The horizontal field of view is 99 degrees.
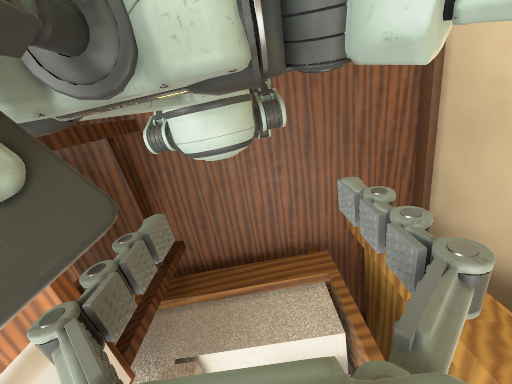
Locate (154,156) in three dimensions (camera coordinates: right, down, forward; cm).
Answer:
(-55.3, -19.4, 119.0)

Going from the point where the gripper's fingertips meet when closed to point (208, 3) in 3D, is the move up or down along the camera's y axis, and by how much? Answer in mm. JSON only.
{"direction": "up", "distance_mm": 145}

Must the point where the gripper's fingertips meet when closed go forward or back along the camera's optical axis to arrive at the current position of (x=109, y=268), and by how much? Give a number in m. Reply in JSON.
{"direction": "back", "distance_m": 0.048}

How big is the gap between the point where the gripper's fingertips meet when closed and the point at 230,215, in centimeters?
119.9

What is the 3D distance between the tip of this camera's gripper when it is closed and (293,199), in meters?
1.170

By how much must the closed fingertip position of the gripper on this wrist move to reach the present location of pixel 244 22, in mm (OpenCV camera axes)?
(-6, -144, 20)

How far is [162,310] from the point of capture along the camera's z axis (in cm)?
119.0

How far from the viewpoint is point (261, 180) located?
49.21 inches

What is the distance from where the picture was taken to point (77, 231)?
5.15 inches

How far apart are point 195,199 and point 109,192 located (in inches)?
16.71

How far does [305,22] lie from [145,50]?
0.135 metres

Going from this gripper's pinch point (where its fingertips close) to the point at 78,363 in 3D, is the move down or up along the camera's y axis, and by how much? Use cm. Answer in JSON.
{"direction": "down", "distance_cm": 3.6}

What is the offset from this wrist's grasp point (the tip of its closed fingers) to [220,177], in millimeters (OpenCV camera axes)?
(-199, -95, 1091)

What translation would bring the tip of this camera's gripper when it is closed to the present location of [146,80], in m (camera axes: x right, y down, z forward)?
(-0.094, -0.111, 0.043)

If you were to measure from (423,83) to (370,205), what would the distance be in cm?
132.5

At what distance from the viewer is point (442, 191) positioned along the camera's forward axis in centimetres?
112.2

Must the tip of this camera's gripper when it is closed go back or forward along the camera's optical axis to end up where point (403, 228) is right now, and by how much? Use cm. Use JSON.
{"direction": "back", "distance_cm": 6.2}

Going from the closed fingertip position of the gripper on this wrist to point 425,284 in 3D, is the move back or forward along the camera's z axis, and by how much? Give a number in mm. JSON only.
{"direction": "back", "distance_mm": 86}

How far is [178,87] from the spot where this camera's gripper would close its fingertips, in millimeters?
148

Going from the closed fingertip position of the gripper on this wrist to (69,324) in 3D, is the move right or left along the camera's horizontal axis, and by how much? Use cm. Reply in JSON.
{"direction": "left", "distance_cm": 6.2}
